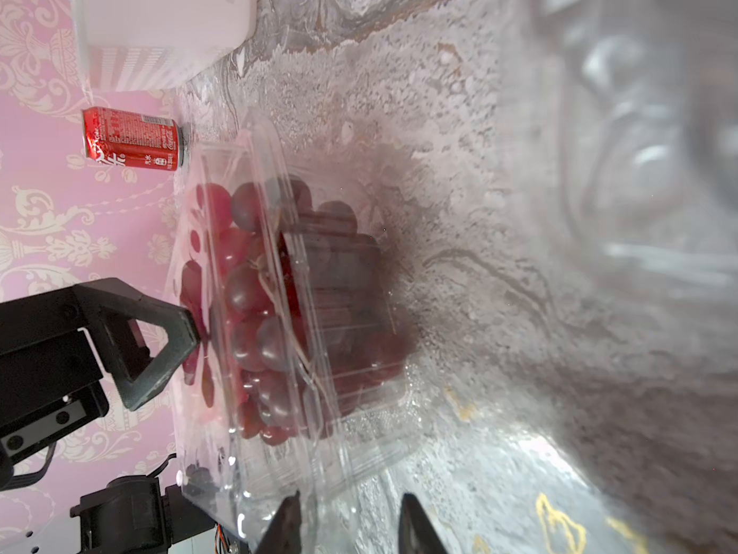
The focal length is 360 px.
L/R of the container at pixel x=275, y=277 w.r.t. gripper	Left.
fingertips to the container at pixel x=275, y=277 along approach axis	0.054 metres.
